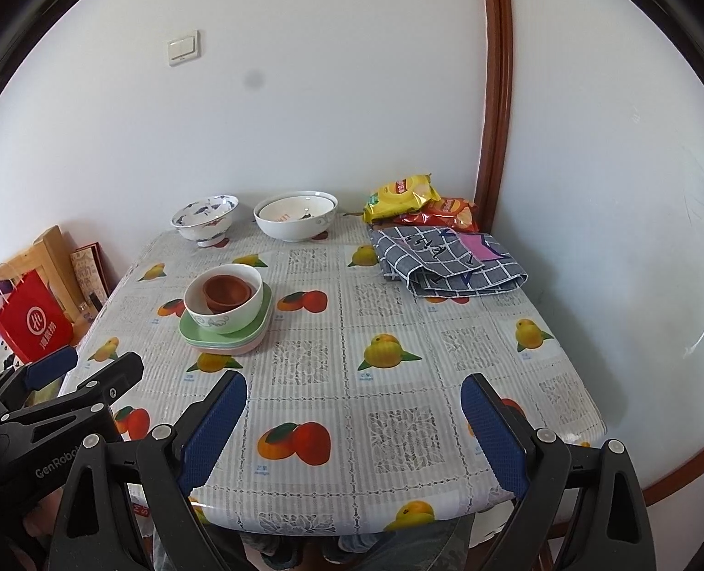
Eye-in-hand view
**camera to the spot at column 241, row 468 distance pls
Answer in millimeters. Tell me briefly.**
That's 244 mm.

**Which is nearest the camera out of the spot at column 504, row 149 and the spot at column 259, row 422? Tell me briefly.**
The spot at column 259, row 422 is closest.

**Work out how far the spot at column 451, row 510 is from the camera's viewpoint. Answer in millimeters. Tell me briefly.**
Approximately 211 mm.

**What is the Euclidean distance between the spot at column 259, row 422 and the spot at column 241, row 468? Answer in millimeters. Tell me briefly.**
Just about 63 mm.

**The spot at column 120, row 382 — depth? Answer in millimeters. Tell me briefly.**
Roughly 107 mm from the viewpoint.

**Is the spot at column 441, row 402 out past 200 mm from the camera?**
Yes.

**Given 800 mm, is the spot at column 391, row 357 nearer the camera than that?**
Yes.

